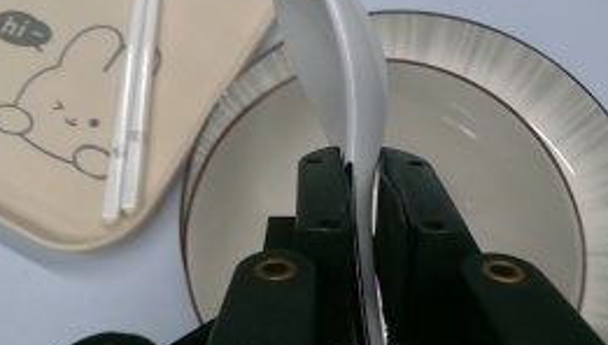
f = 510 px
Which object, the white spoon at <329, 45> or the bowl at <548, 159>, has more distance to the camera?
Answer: The bowl.
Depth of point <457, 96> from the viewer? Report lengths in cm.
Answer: Approximately 16.7 centimetres.
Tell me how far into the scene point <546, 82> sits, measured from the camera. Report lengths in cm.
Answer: Approximately 21.9 centimetres.
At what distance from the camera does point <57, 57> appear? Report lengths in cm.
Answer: Approximately 25.1 centimetres.
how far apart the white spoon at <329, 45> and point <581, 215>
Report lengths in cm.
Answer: Approximately 14.6 centimetres.
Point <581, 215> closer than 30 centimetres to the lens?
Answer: Yes.
